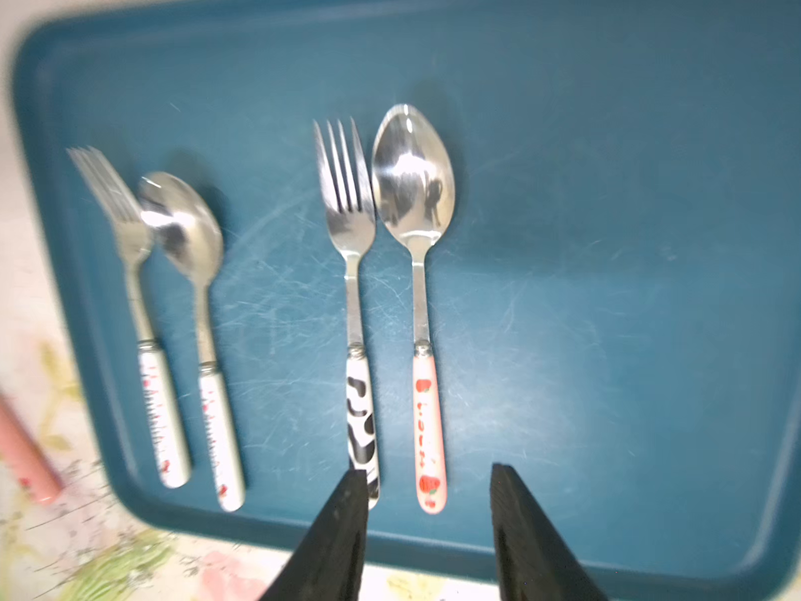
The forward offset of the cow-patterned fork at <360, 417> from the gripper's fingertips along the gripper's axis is 68 mm.
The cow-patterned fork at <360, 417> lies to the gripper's left.
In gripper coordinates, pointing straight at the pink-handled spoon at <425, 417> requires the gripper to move down.
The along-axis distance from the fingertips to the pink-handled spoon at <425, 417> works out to 66 mm.
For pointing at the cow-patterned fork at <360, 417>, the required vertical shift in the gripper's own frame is down.
